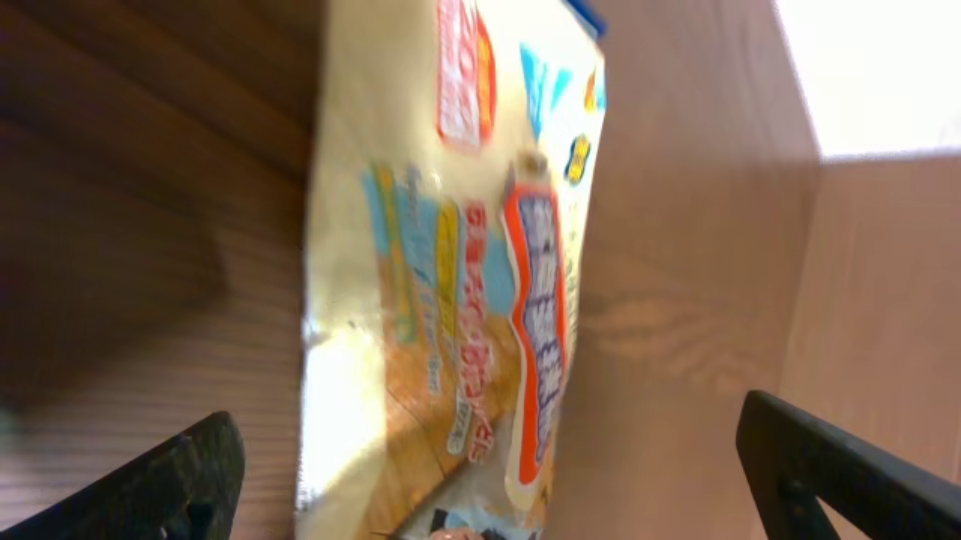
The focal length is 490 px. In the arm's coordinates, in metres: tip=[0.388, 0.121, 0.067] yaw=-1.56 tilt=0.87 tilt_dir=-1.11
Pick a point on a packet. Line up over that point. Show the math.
Packet: pixel (422, 332)
Going straight down, the gripper lands at: (300, 369)
Gap right in the picture ≈ 0.034 m
Gap up in the picture ≈ 0.009 m
Picture right, in the arm's axes = (cos(yaw), sin(yaw)) = (cos(-1.56), sin(-1.56)) = (0.011, -1.000)
Picture up, in the arm's axes = (-sin(yaw), cos(yaw)) = (1.000, 0.011)
Move = gap right · picture right + gap up · picture up = 0.034 · (0.011, -1.000) + 0.009 · (1.000, 0.011) = (0.009, -0.034) m
New position = tip + move = (0.388, 0.121) + (0.009, -0.034) = (0.397, 0.087) m
Length of the move = √(0.009² + (-0.034)²) = 0.035 m
Lined up before the move (within 0.02 m)? 0.035 ≥ 0.02, so no
